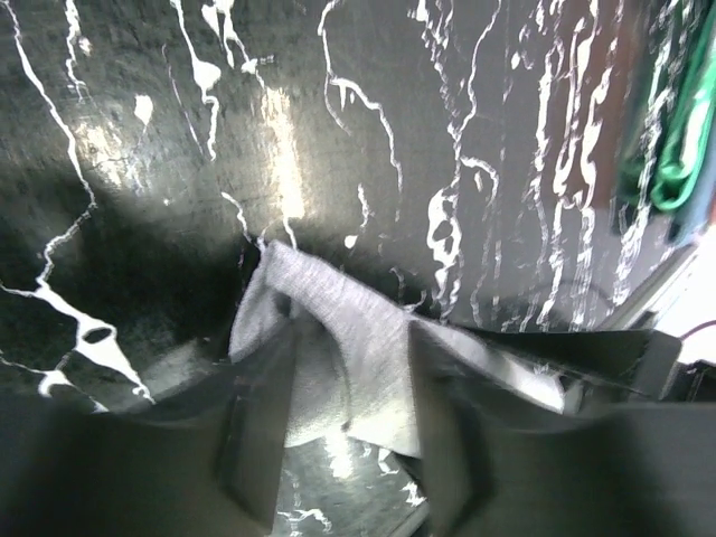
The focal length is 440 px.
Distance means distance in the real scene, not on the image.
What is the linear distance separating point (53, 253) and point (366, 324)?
10.4 cm

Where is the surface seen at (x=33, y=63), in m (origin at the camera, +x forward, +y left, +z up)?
(0.101, 0.076, 0.049)

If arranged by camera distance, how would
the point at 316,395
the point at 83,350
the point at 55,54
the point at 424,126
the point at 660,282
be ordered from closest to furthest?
the point at 55,54 → the point at 83,350 → the point at 316,395 → the point at 424,126 → the point at 660,282

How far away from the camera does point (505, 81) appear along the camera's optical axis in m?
0.224

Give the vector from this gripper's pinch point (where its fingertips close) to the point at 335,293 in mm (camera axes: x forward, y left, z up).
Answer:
(15, 7, 11)

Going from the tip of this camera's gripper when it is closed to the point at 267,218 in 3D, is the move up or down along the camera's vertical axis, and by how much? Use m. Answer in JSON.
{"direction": "up", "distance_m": 0.038}

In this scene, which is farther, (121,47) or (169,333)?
(169,333)

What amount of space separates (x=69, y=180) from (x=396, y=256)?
132 millimetres

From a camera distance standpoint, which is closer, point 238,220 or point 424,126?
point 238,220

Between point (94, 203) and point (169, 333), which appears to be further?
point (169, 333)

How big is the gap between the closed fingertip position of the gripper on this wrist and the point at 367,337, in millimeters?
22

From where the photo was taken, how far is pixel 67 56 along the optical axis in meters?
0.105

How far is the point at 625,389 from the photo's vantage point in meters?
0.143

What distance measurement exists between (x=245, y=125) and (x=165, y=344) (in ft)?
0.246

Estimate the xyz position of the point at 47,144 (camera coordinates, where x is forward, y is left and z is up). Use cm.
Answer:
(10.7, 7.7, 3.2)

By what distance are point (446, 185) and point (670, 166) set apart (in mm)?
332

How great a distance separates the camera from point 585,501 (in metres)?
0.063

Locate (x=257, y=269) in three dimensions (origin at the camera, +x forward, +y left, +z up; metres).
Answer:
(0.156, 0.036, 0.001)

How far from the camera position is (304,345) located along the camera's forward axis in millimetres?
167

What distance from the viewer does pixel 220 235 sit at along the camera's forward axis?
14.4cm

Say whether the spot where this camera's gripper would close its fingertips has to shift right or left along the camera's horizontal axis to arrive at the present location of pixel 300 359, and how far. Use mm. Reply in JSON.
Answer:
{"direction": "left", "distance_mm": 21}

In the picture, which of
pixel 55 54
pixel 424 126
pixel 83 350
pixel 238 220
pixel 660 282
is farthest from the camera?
pixel 660 282

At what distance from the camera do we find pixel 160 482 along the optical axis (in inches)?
2.97

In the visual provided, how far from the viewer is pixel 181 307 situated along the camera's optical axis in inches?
5.55

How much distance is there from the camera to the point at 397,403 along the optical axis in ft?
0.593

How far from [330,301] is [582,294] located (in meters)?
0.304

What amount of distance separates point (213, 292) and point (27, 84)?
7.4cm
